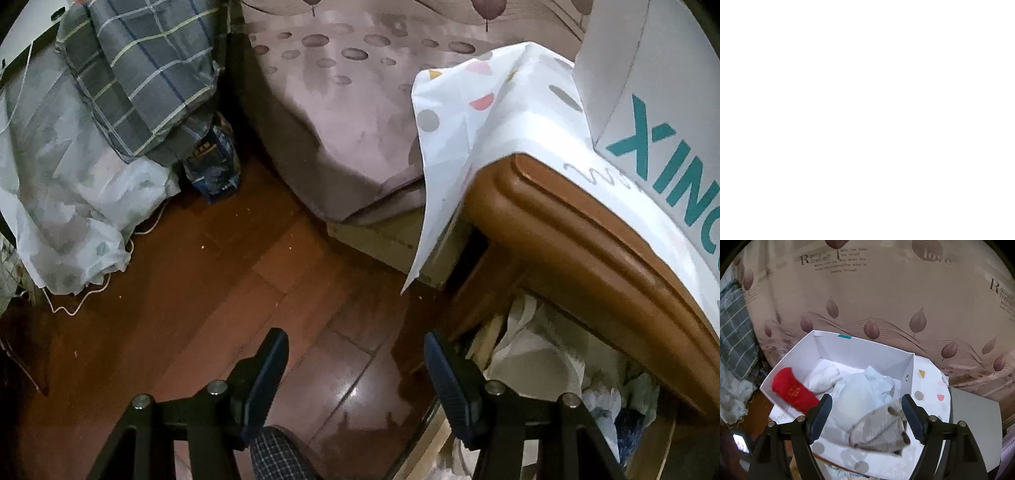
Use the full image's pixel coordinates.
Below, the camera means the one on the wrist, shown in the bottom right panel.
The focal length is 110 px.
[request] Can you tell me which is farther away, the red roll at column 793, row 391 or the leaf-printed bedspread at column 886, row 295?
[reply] leaf-printed bedspread
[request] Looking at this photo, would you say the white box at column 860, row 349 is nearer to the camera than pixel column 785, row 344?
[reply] Yes.
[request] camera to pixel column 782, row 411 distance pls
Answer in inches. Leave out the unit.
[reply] 9.2
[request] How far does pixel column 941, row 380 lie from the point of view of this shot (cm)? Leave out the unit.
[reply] 34.0
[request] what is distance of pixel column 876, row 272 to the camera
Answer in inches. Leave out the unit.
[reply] 8.8
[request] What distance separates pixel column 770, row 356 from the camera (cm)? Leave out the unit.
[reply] 52.1
